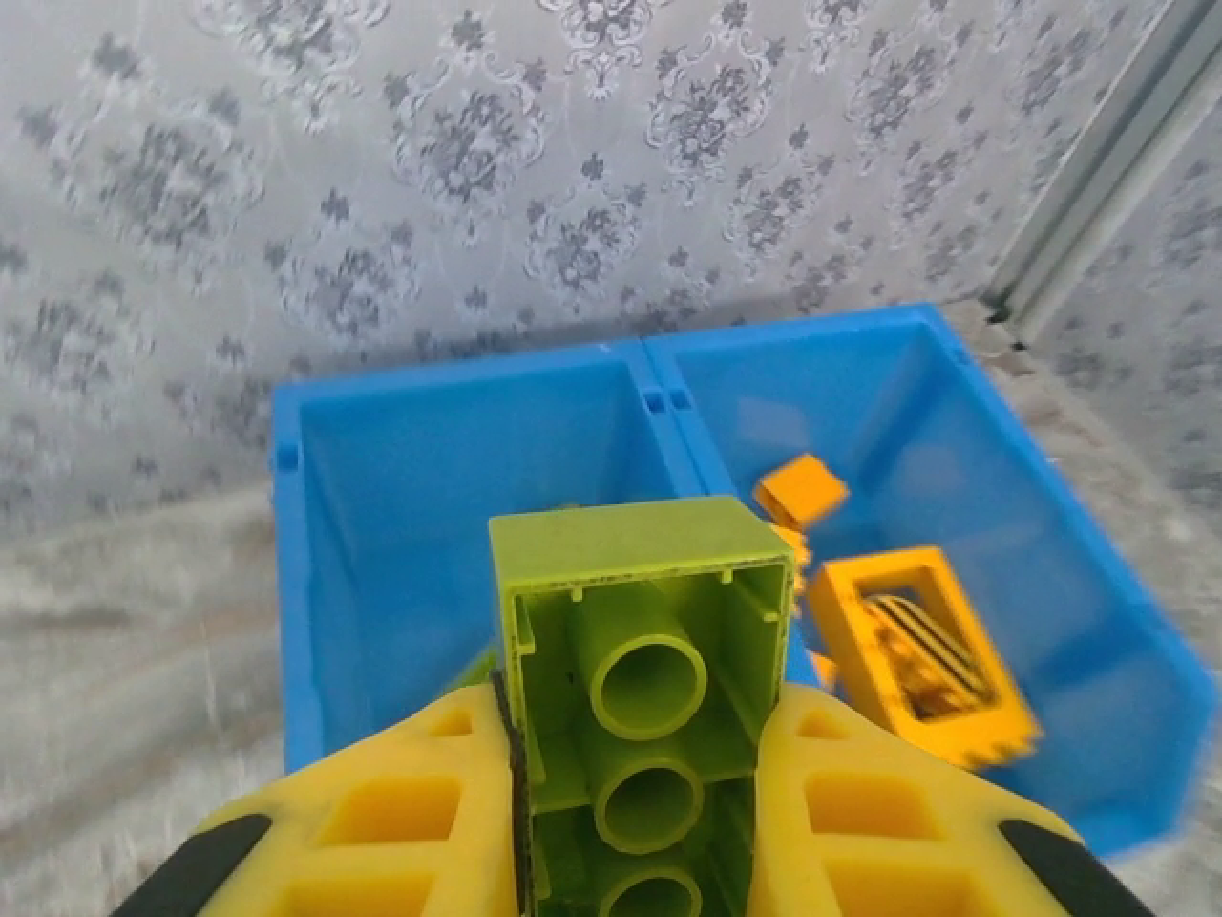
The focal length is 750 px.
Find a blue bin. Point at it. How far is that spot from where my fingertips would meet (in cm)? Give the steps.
Where the fingertips would meet: at (630, 741), depth ≈ 9.3 cm
Blue bin: at (881, 392), depth ≈ 39.1 cm
Forward = object depth - fingertip depth = 39.1 - 9.3 = 29.8 cm
Right of the fingertips ≈ 13.5 cm
Down from the fingertips ≈ -7.0 cm
Total distance = sqrt(forward^2 + right^2 + down^2) = sqrt(29.8^2 + 13.5^2 + (-7.0)^2) = 33.5 cm
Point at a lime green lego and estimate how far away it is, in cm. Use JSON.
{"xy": [646, 610], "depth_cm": 8.2}
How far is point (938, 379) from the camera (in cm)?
35.8
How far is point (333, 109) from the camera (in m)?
0.28
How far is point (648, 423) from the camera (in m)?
0.30
